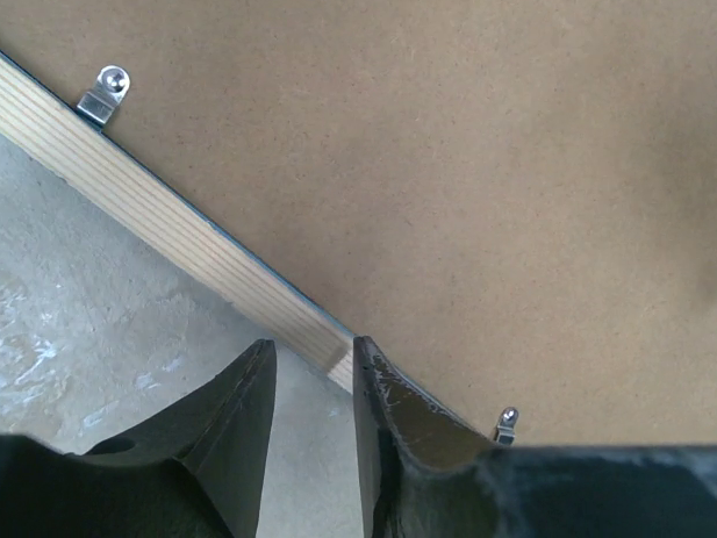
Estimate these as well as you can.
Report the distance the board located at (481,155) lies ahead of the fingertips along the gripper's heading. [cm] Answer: Approx. 5.7 cm.
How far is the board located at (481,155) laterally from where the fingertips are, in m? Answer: 0.054 m to the right.
